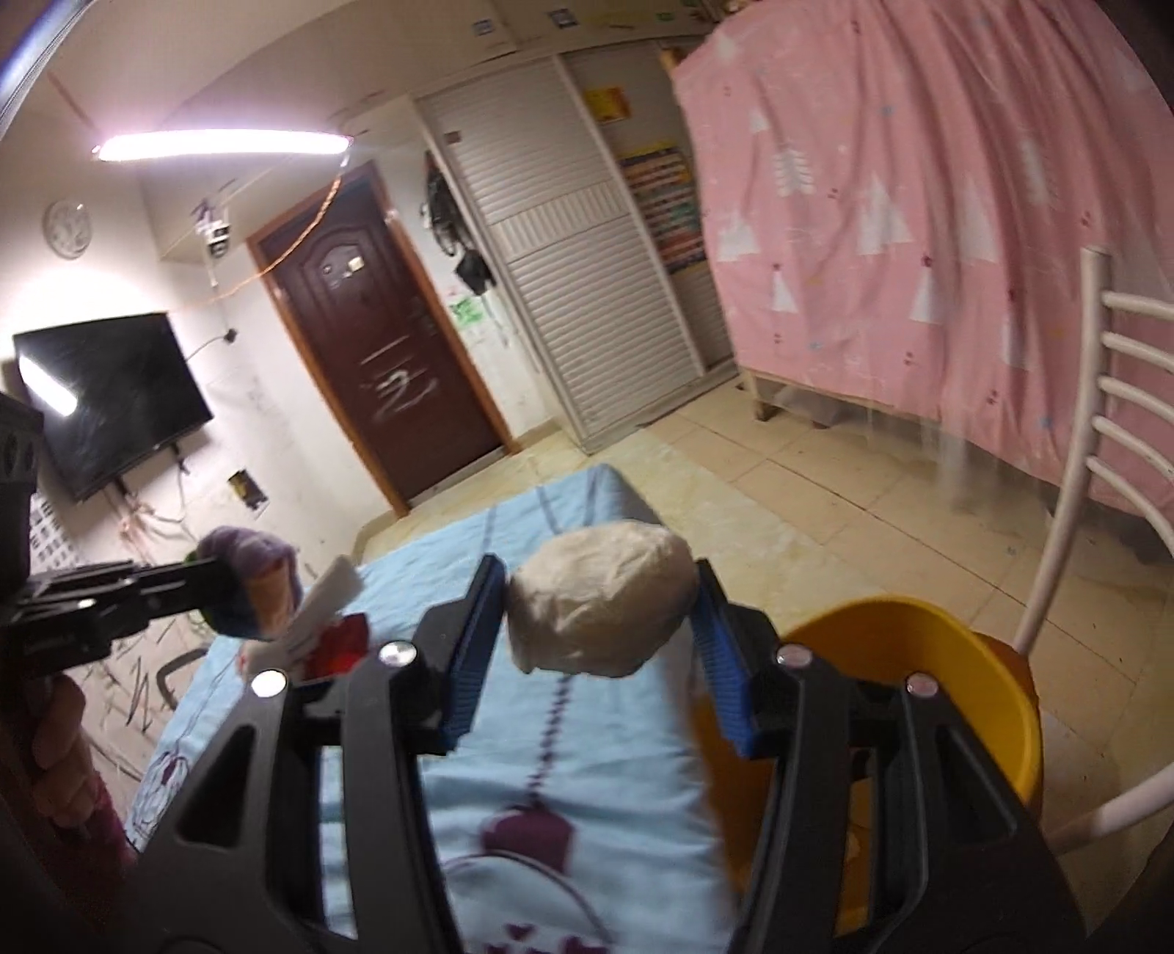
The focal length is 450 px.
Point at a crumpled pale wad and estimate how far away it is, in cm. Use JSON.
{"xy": [601, 598], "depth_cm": 9.5}
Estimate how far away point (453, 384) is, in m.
2.638
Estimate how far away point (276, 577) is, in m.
0.147
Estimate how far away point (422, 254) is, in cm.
224.9
